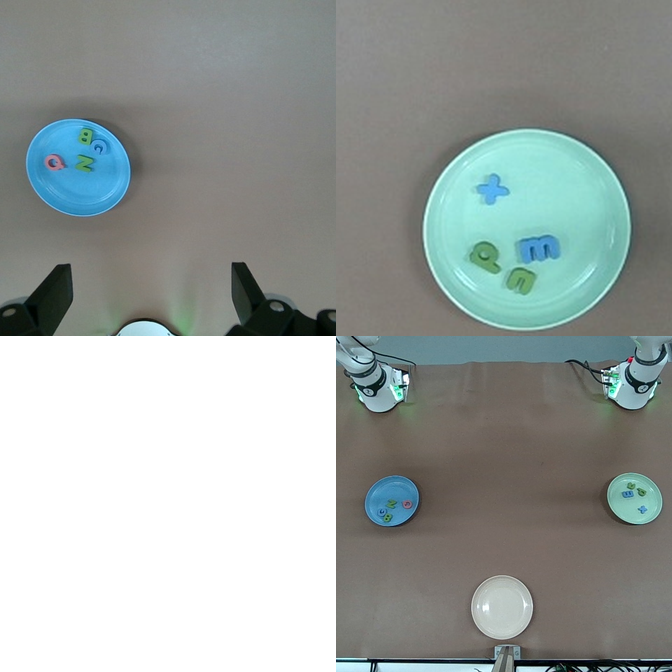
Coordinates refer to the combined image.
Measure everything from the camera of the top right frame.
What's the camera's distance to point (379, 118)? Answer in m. 0.611 metres
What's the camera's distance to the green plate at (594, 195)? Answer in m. 0.631 metres
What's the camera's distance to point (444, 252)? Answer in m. 0.625 metres
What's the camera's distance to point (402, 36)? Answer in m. 0.601 metres
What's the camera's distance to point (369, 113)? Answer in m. 0.609 metres
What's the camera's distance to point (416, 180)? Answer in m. 0.623 metres
